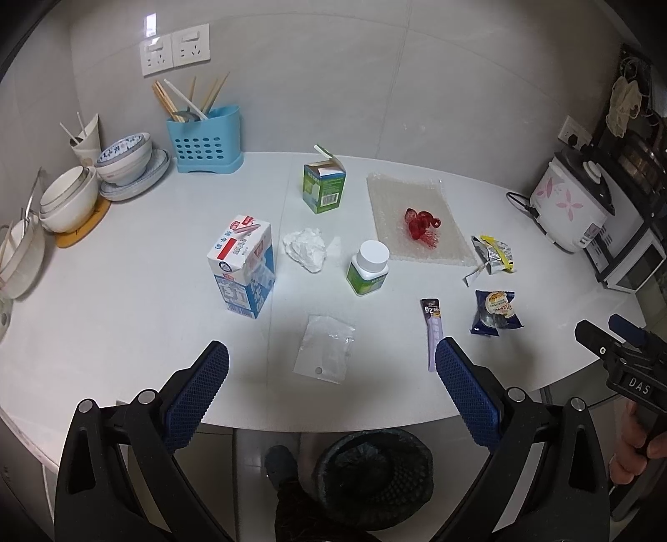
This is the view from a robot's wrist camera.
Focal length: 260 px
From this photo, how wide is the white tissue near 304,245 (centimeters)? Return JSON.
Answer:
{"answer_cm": 5.1}
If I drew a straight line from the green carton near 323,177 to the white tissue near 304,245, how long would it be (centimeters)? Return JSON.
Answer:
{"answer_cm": 11.2}
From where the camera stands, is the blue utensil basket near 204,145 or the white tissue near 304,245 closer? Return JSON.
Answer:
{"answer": "white tissue"}
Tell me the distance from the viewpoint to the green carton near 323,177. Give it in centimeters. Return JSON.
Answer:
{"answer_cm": 37.2}
